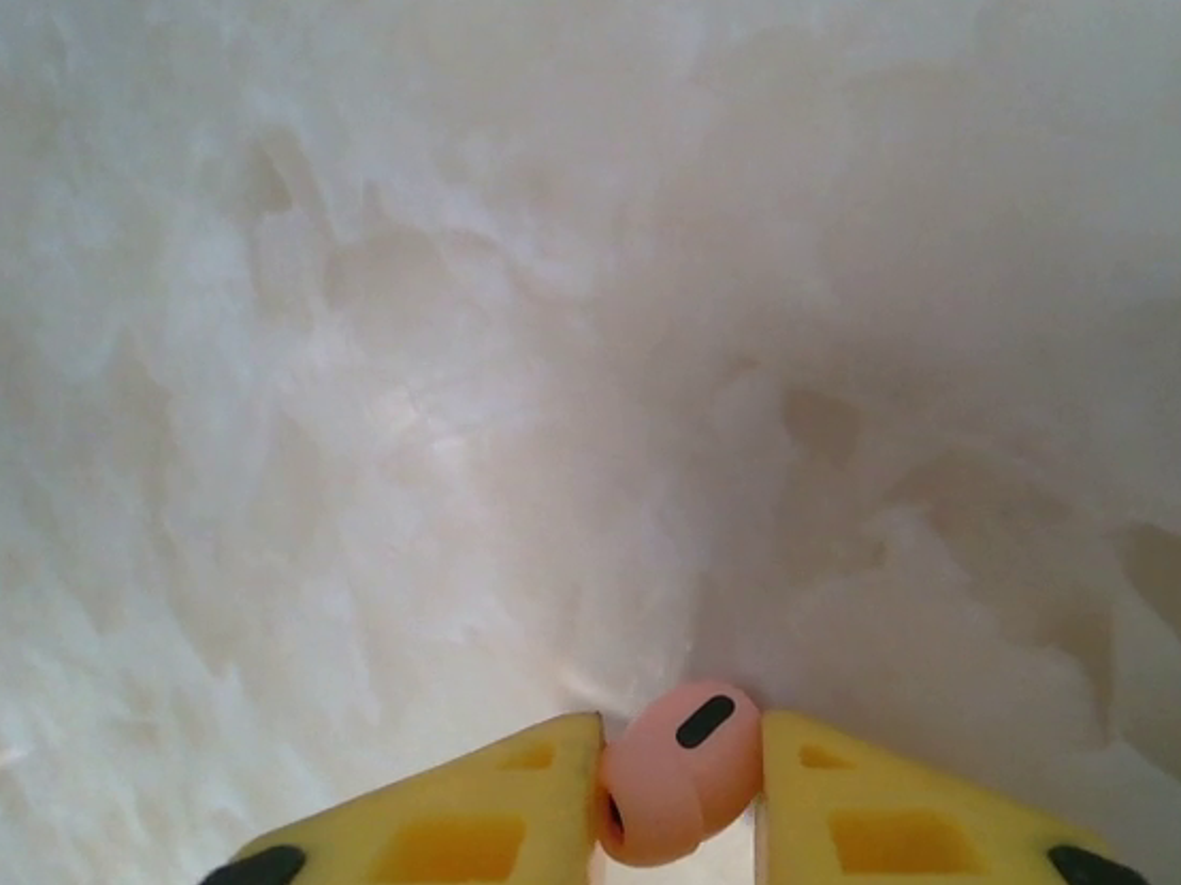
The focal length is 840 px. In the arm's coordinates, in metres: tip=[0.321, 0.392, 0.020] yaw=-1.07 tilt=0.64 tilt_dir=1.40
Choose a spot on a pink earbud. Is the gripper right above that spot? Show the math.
Pink earbud: at (678, 758)
Where the gripper would land: (681, 758)
Gap right in the image ≈ 0.003 m
Gap up in the image ≈ 0.004 m
Image right, in the arm's axes = (cos(yaw), sin(yaw)) = (cos(-1.07), sin(-1.07)) = (0.480, -0.877)
Image up, in the arm's axes = (-sin(yaw), cos(yaw)) = (0.877, 0.480)
Move = gap right * image right + gap up * image up = 0.003 * (0.480, -0.877) + 0.004 * (0.877, 0.480) = (0.005, -0.001) m
Target = tip + move = (0.321, 0.392) + (0.005, -0.001) = (0.326, 0.391) m
Distance to move = sqrt(0.005^2 + (-0.001)^2) = 0.005 m
Lined up (within 0.02 m)? 0.005 < 0.02, so yes
